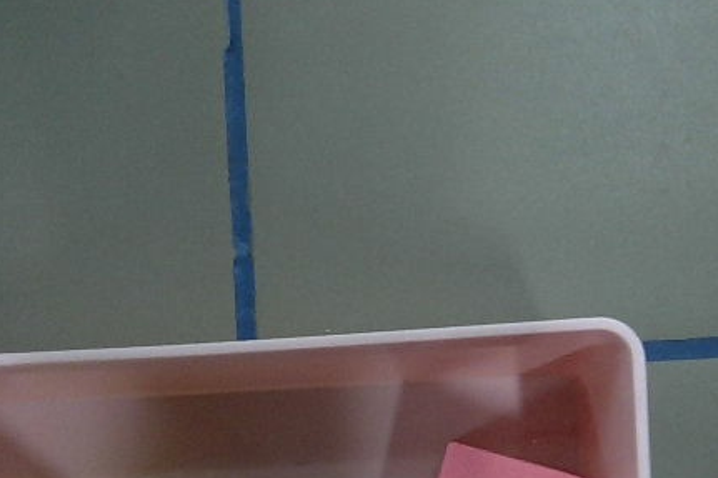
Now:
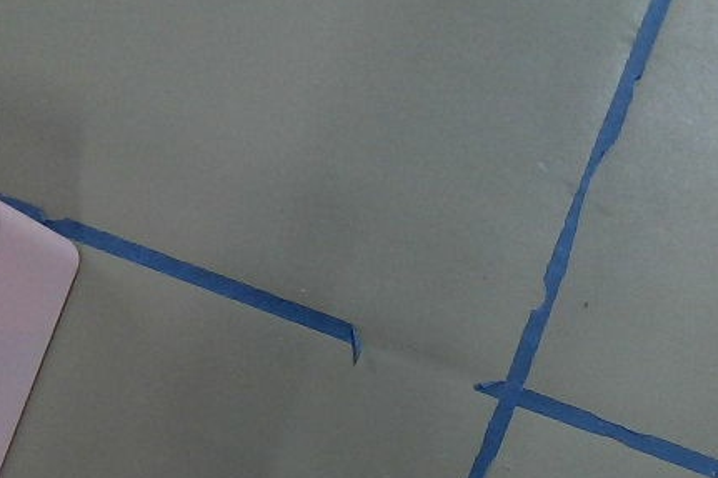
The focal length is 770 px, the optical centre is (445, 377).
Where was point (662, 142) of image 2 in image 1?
out of view
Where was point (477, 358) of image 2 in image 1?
out of view
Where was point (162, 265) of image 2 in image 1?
[674, 352]
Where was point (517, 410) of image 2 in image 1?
out of view
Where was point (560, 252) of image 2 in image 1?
out of view
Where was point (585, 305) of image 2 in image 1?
out of view
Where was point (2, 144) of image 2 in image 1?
[445, 302]
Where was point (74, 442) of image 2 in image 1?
out of view
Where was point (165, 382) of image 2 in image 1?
out of view
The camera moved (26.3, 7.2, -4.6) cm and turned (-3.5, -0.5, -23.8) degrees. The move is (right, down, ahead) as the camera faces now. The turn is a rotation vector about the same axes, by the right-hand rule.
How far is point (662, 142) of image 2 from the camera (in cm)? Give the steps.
Same point in image 1: out of view, so can't triangulate
Depth ≈ 40.2 cm
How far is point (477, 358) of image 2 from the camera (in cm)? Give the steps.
Same point in image 1: out of view, so can't triangulate
Depth ≈ 40.3 cm
